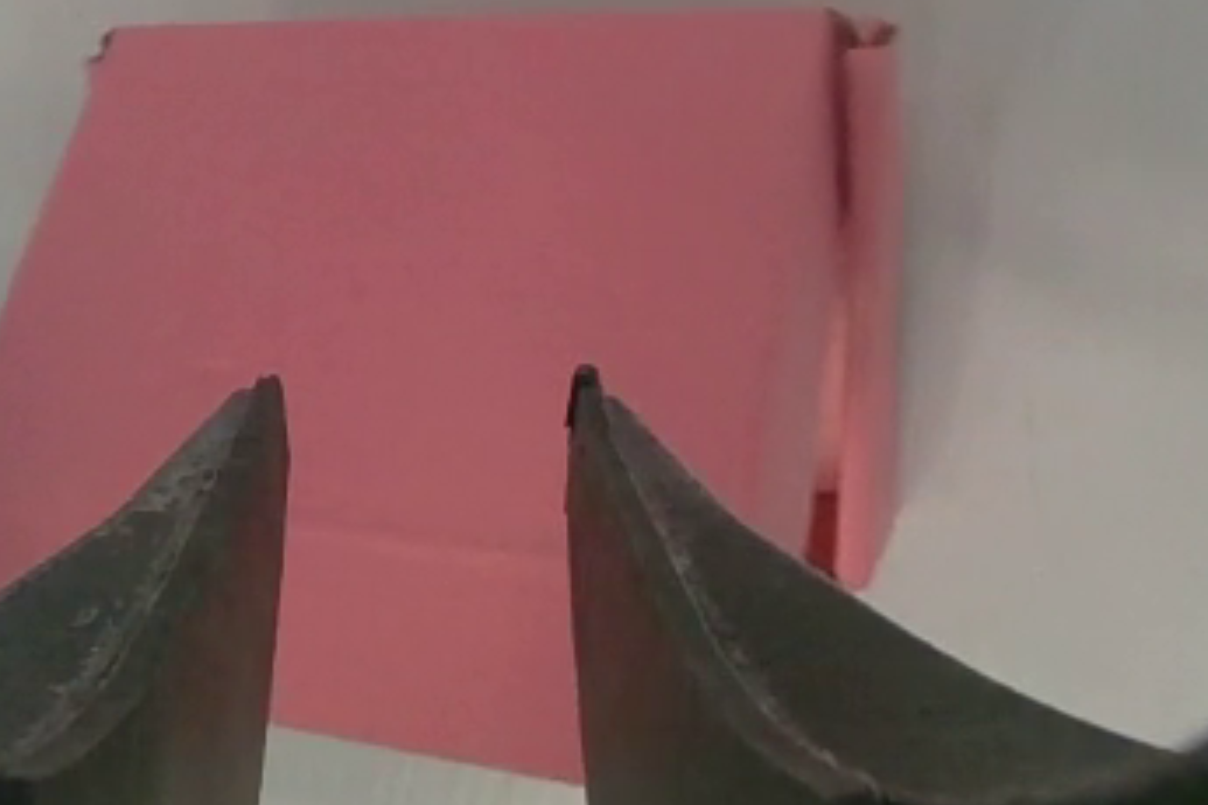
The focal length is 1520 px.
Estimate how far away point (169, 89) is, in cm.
23.8
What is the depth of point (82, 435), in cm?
21.2
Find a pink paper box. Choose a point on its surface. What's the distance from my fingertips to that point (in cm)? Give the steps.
Where the fingertips would meet: at (423, 417), depth ~ 14.9 cm
Pink paper box: at (411, 211), depth ~ 20.8 cm
Ahead = object depth - fingertip depth = 20.8 - 14.9 = 5.9 cm
Right of the fingertips ~ -0.2 cm
Down from the fingertips ~ -2.2 cm
Distance = sqrt(ahead**2 + right**2 + down**2) = sqrt(5.9**2 + (-0.2)**2 + (-2.2)**2) = 6.3 cm
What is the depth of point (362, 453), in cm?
19.3
